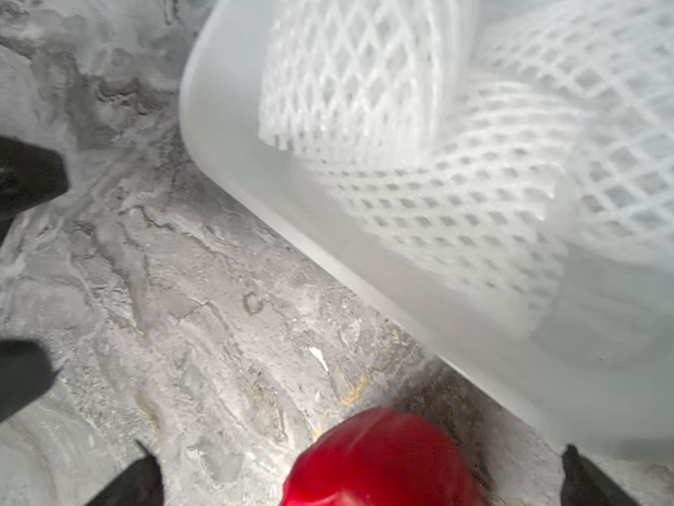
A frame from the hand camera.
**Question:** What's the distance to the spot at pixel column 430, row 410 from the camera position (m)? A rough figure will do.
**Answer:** 0.19 m

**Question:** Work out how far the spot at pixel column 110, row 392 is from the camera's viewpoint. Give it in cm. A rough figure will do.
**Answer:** 28 cm

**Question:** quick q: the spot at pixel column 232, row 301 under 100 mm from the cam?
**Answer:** no

